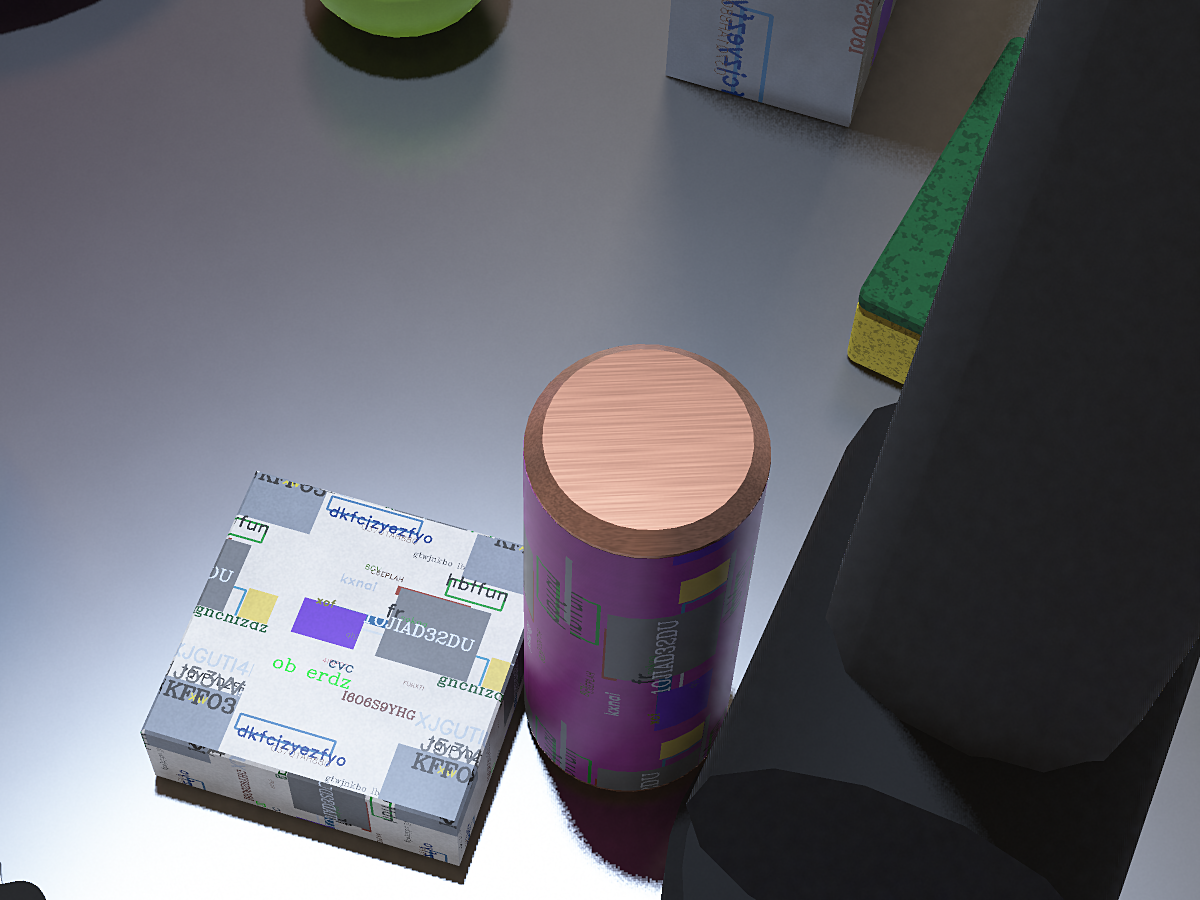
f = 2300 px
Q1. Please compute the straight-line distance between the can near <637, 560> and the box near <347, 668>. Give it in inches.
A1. 5 inches

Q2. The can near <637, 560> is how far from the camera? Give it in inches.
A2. 19 inches

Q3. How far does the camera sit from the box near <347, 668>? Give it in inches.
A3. 23 inches

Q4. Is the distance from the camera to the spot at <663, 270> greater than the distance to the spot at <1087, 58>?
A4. yes

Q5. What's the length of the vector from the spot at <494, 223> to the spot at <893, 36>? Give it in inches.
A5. 6 inches

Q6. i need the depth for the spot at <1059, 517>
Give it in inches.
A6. 13 inches

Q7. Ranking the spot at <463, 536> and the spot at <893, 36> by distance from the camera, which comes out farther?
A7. the spot at <893, 36>

